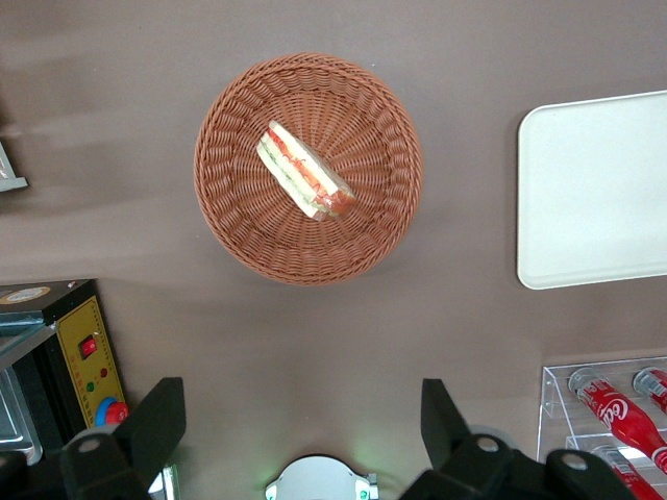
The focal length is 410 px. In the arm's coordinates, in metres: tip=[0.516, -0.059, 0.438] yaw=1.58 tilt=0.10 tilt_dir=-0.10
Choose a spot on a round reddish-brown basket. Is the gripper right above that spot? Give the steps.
Round reddish-brown basket: at (224, 209)
Where the gripper would land: (329, 211)
Gap right in the picture ≈ -0.141 m
Gap up in the picture ≈ 0.009 m
Picture right, in the arm's axes = (cos(yaw), sin(yaw)) = (cos(1.58), sin(1.58)) = (-0.009, 1.000)
Picture up, in the arm's axes = (-sin(yaw), cos(yaw)) = (-1.000, -0.009)
Move = gap right * picture right + gap up * picture up = -0.141 * (-0.009, 1.000) + 0.009 * (-1.000, -0.009) = (-0.008, -0.141) m
Target = tip + move = (0.516, -0.059) + (-0.008, -0.141) = (0.508, -0.200) m
Length of the move = sqrt((-0.008)^2 + (-0.141)^2) = 0.141 m
Lined up (within 0.02 m)? 0.141 >= 0.02, so no
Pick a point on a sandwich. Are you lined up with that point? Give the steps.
Sandwich: at (303, 172)
Where the gripper would land: (329, 211)
Gap right in the picture ≈ -0.026 m
Gap up in the picture ≈ 0.062 m
Picture right, in the arm's axes = (cos(yaw), sin(yaw)) = (cos(1.58), sin(1.58)) = (-0.009, 1.000)
Picture up, in the arm's axes = (-sin(yaw), cos(yaw)) = (-1.000, -0.009)
Move = gap right * picture right + gap up * picture up = -0.026 * (-0.009, 1.000) + 0.062 * (-1.000, -0.009) = (-0.062, -0.027) m
Target = tip + move = (0.516, -0.059) + (-0.062, -0.027) = (0.454, -0.086) m
Length of the move = sqrt((-0.062)^2 + (-0.027)^2) = 0.068 m
Lined up (within 0.02 m)? 0.068 >= 0.02, so no
